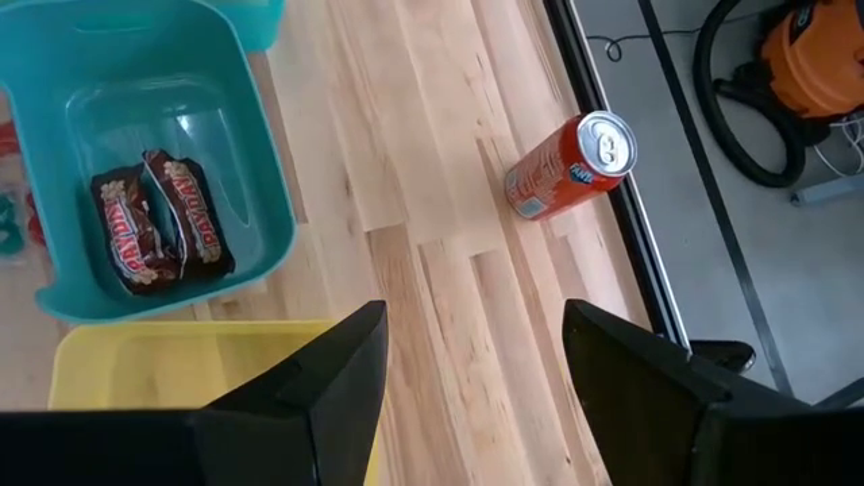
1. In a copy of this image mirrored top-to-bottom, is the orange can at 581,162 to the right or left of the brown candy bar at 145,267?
right
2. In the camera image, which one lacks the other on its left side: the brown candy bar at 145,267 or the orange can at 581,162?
the brown candy bar
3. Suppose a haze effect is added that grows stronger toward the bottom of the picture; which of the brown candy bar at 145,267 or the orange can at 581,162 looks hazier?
the brown candy bar
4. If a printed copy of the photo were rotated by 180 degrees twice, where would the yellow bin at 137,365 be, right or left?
left
